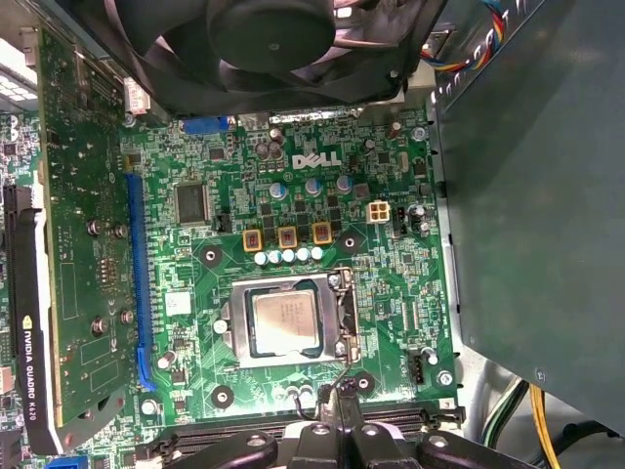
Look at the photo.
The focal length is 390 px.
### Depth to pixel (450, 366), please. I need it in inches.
Approximately 8.1 inches.

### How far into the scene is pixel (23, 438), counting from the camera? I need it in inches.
Approximately 8.0 inches.

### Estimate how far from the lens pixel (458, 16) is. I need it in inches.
Approximately 6.4 inches.

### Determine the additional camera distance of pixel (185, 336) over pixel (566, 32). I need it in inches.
Approximately 3.8 inches.

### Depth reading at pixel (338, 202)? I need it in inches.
Approximately 8.3 inches.

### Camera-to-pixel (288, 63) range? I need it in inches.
Approximately 5.0 inches.

